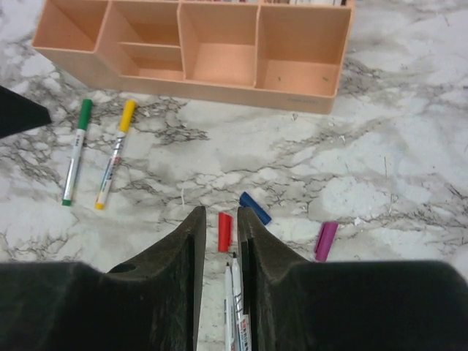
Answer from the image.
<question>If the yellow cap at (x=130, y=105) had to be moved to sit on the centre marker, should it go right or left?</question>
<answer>Right.</answer>
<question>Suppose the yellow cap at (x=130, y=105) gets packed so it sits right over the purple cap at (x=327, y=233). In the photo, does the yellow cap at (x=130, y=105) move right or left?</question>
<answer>Right.</answer>
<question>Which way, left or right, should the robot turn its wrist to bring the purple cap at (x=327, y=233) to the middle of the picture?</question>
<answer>Right.</answer>
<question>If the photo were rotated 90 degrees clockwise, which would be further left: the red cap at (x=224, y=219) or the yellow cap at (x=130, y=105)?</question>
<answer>The red cap.</answer>
